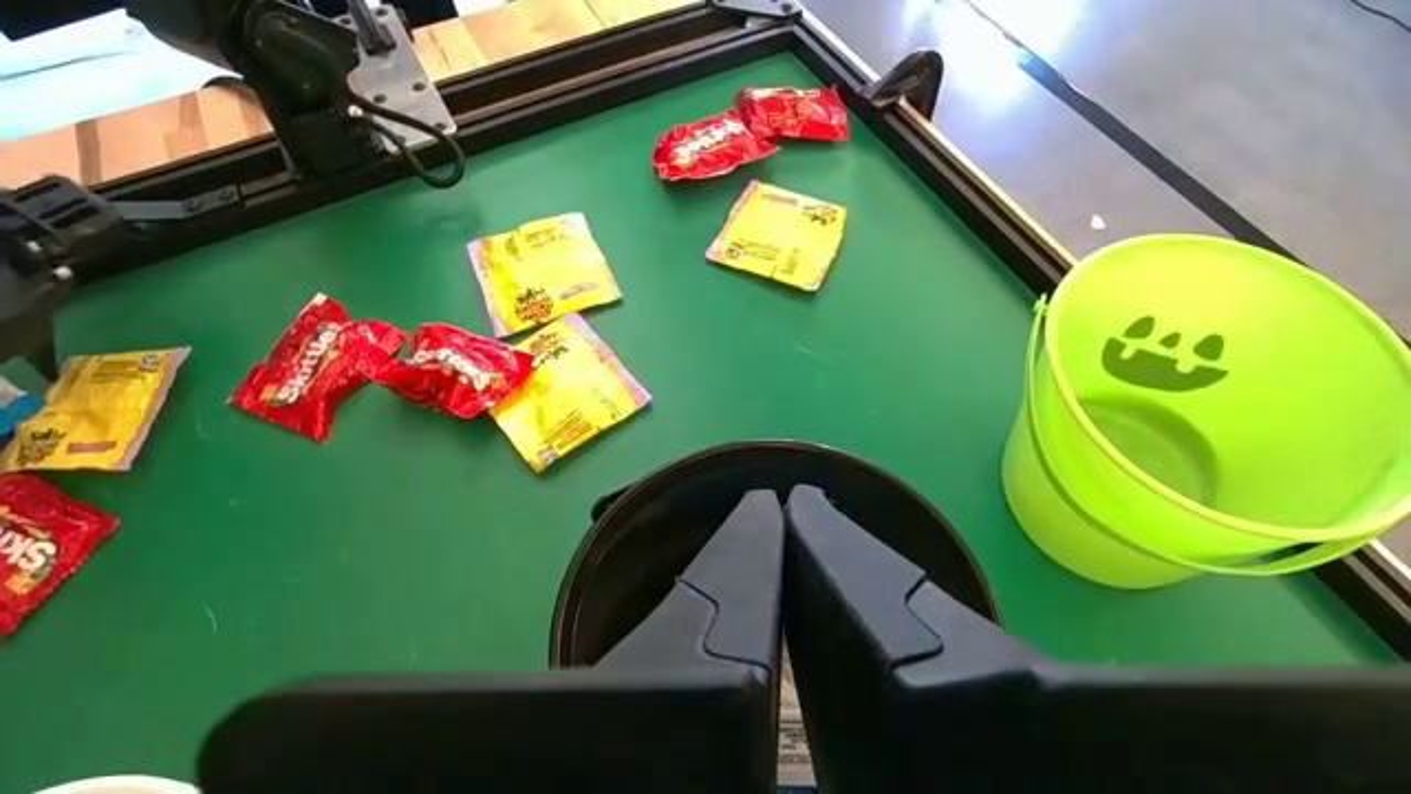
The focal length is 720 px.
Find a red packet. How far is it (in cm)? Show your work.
Position in the image: (331, 353)
Opposite edges: (274, 422), (355, 321)
Size in pixels = sqrt((355 - 274)^2 + (422 - 321)^2) = 129 px
True size ≈ 7.3 cm
Distance = focal length * true size / size in pixels = 720 * 7.3 / 129 = 40.7 cm
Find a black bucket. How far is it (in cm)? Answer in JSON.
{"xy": [658, 519], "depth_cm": 27.6}
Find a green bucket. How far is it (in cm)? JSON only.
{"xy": [1207, 451], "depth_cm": 37.8}
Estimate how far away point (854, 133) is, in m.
0.54
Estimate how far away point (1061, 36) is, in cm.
214.4
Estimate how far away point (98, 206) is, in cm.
38.1
